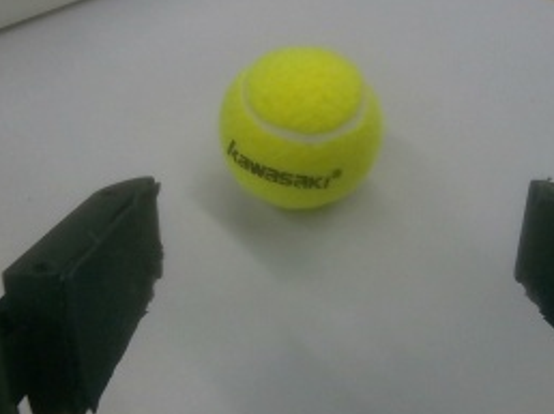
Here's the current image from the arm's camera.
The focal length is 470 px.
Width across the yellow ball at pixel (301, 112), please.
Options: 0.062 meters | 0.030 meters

0.062 meters

